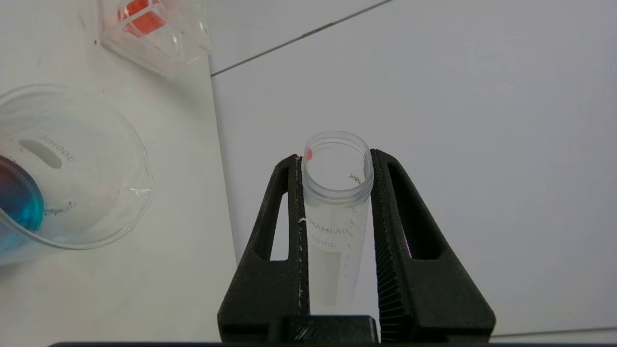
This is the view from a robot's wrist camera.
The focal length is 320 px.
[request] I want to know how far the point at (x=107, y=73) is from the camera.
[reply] approximately 11.7 in
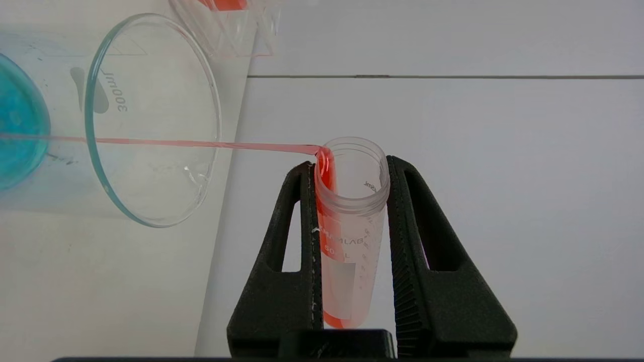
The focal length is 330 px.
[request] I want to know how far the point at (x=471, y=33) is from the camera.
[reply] approximately 16.9 in
